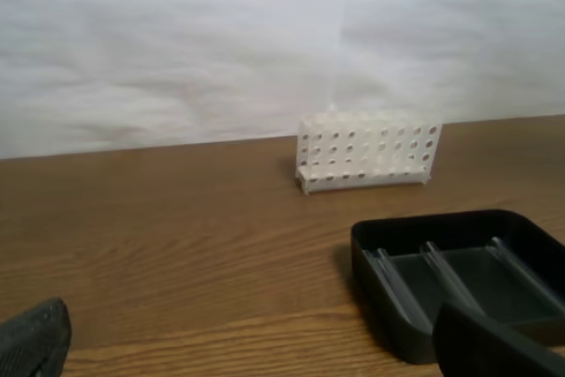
The black tray @ <535, 287> lies ahead of the gripper tips, along the gripper axis, by 0.197 m.
The lateral correction needed for the black tray @ <535, 287> is to the right.
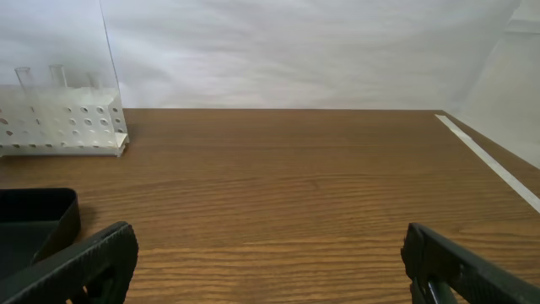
The black tray @ <40, 219> lies ahead of the gripper tips, along the gripper axis, by 0.132 m.
The lateral correction needed for the white rack @ <59, 121> is to the left.
